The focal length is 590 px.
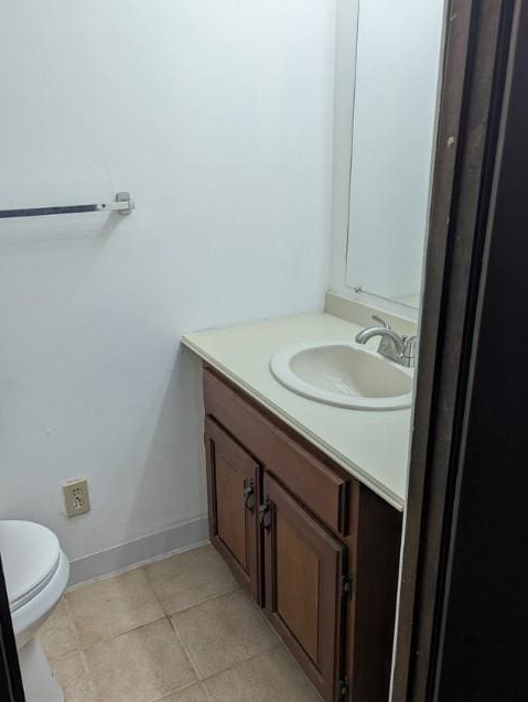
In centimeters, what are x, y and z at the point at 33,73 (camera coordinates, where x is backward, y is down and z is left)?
(-147, -69, 57)

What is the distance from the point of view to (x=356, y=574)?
1.20 metres

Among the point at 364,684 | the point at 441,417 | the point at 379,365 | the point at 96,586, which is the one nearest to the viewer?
the point at 441,417

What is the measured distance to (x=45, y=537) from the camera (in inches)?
60.8

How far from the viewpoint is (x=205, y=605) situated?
1.84 metres

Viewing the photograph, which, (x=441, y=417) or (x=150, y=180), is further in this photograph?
(x=150, y=180)

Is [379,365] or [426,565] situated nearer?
[426,565]

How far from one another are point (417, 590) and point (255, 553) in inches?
33.7

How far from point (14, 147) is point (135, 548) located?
1.31m

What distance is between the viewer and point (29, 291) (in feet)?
5.29

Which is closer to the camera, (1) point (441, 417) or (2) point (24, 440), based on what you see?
(1) point (441, 417)

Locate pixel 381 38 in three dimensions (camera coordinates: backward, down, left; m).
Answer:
(-1.71, -0.90, -0.34)

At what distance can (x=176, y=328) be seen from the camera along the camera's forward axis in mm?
1864

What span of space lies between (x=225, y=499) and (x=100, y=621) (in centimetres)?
53

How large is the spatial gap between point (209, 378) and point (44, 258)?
0.57 meters

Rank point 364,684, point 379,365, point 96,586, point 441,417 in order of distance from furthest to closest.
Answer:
point 96,586 → point 379,365 → point 364,684 → point 441,417

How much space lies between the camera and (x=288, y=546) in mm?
1444

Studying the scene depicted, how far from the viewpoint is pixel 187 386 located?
1.94 m

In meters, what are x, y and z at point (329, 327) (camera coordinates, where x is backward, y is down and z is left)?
(-1.92, -0.07, -0.21)

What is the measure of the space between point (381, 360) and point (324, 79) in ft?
3.02

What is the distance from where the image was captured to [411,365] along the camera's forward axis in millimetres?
1553

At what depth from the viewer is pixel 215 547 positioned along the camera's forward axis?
1922 millimetres

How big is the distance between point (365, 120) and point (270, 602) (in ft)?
4.69
